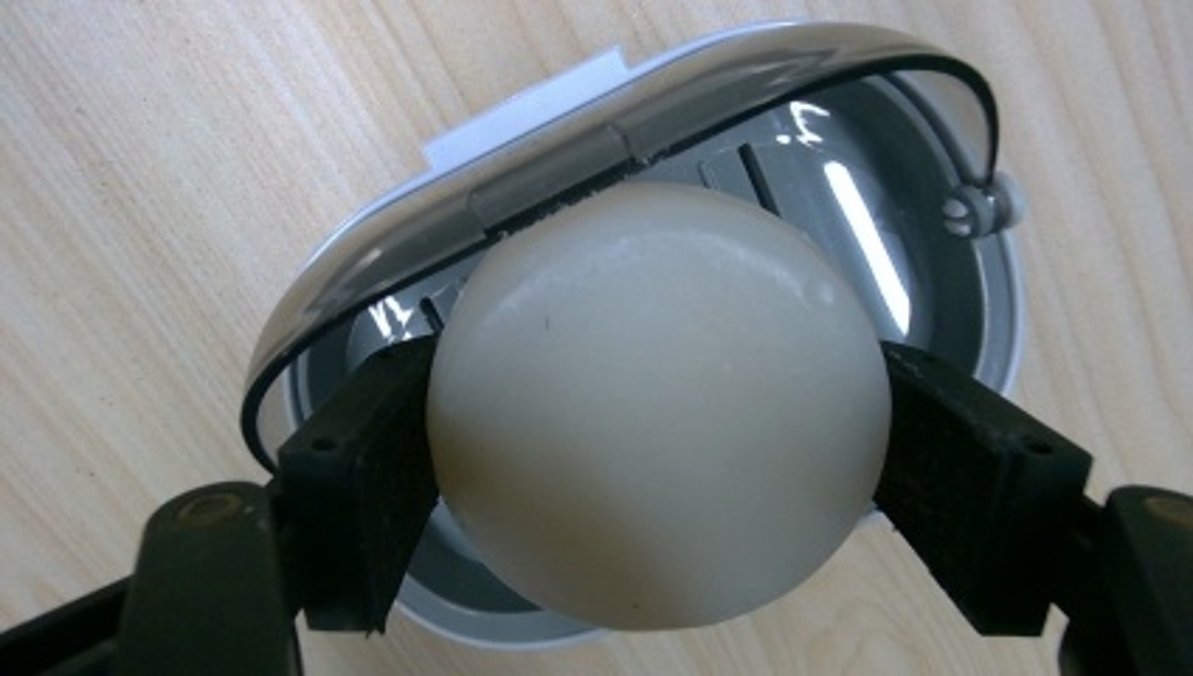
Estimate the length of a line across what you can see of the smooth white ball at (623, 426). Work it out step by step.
Real span ≈ 6.0 cm
Opposite edges: (454, 511), (860, 308)
Span in the image = sqrt((860 - 454)^2 + (511 - 308)^2) = 454 px
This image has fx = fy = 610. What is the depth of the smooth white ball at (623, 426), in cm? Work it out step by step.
Distance from the camera = focal length * real span / span in the image = 610 * 6.0 / 454 = 8.1 cm
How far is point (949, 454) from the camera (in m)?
0.076
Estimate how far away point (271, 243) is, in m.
0.143
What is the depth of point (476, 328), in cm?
7.6
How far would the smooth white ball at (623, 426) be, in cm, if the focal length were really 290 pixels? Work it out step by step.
Distance from the camera = focal length * real span / span in the image = 290 * 6.0 / 454 = 3.8 cm
